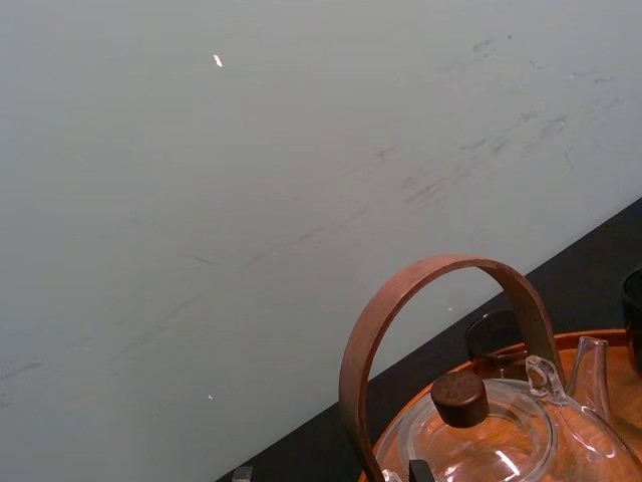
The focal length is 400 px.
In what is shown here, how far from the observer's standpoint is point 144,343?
389 mm

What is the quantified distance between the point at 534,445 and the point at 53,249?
38.6cm

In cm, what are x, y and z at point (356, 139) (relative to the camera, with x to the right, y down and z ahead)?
(3.3, -10.4, 40.4)

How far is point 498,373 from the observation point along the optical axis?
1.042 ft

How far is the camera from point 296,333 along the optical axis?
431 mm

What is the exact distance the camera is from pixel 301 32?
365 millimetres

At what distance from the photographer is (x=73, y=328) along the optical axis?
14.49 inches

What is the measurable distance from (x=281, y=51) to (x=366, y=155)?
12.8 centimetres

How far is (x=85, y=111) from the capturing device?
1.092 feet

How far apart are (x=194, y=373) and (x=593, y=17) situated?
592 mm

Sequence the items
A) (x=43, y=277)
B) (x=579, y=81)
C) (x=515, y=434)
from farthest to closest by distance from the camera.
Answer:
(x=579, y=81)
(x=43, y=277)
(x=515, y=434)

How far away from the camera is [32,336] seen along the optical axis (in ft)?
1.183

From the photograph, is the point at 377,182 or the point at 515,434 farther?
the point at 377,182

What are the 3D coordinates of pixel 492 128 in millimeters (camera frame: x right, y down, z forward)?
(189, -128, 447)

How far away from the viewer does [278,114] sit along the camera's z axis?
1.233ft

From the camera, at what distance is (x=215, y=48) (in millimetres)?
348

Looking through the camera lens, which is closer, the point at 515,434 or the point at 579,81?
the point at 515,434

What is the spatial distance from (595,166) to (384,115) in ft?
0.992

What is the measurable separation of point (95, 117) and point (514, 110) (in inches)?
16.89

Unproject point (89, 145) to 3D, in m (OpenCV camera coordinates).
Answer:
(-0.202, -0.083, 0.339)

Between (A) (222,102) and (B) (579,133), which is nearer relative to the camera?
(A) (222,102)

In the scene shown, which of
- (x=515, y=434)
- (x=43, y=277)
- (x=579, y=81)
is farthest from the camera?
(x=579, y=81)

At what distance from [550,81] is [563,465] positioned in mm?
431
